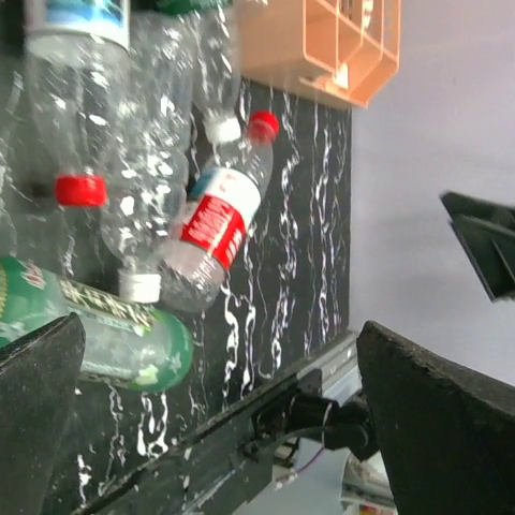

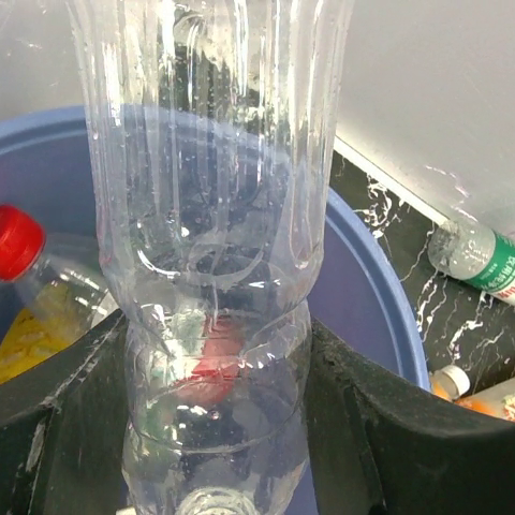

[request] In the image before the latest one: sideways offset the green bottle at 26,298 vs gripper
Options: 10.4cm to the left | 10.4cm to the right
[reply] 10.4cm to the left
